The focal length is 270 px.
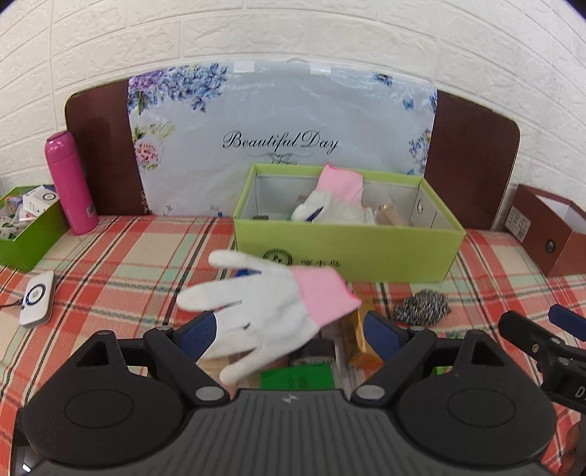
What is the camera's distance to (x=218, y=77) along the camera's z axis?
325 millimetres

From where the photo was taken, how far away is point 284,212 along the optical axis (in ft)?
1.49

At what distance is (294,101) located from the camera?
1.148 feet

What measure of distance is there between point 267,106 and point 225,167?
0.12 meters

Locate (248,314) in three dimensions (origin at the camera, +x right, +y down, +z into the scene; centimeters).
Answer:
(-3.6, 5.9, 23.4)

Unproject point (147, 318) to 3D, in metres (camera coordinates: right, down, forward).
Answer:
(-0.166, 0.082, 0.281)

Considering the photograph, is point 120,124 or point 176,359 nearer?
point 176,359

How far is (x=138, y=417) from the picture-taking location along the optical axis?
0.04 m

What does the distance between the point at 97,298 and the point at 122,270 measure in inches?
2.30

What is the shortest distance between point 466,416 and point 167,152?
46.1 centimetres

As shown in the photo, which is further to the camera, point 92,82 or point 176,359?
point 92,82

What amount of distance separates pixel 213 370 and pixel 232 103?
34.6 centimetres

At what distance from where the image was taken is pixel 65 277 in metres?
0.31

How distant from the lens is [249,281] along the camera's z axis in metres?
0.25

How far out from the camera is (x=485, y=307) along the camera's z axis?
1.011ft

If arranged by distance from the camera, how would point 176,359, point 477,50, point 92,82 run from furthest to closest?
point 92,82, point 477,50, point 176,359

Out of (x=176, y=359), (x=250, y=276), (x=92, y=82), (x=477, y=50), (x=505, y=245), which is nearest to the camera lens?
(x=176, y=359)

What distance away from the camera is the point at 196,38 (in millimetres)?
303

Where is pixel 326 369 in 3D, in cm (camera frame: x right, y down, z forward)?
(3.4, 11.0, 22.8)

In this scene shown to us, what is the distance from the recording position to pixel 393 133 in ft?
1.22

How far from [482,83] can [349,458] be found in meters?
0.54

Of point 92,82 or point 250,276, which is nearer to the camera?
point 250,276

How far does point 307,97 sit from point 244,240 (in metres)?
0.23
